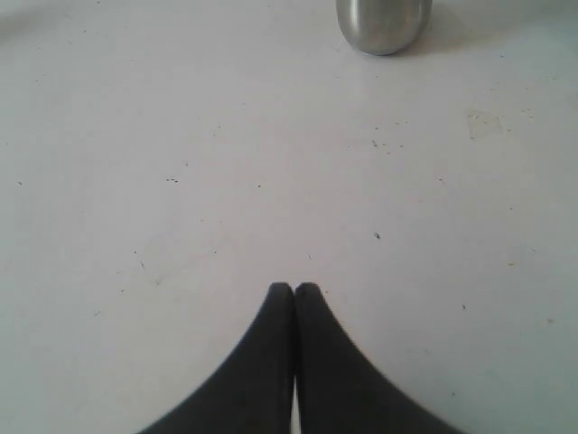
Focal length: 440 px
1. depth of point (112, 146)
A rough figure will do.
Roughly 346 mm.
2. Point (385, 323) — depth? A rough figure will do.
I'd estimate 221 mm.
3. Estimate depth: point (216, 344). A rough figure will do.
About 226 mm from the camera.
